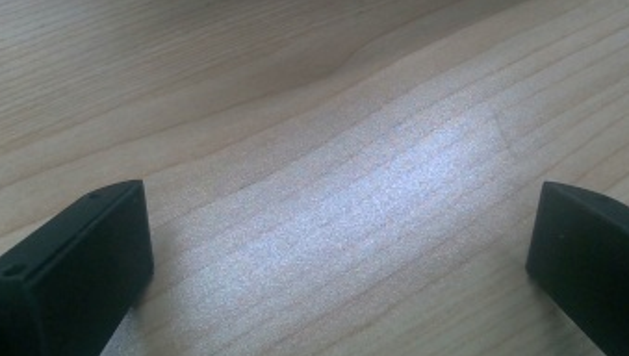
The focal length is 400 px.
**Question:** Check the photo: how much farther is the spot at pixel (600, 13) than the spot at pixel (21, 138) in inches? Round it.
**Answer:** 1 inch

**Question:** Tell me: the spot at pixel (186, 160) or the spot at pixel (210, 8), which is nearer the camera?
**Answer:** the spot at pixel (186, 160)

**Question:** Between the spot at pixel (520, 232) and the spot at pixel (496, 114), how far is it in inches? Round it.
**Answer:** 2 inches

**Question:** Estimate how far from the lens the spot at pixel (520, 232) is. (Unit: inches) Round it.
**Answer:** 5 inches

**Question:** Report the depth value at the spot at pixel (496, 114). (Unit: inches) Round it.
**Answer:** 6 inches

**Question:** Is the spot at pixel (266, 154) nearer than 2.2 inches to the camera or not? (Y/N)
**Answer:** N

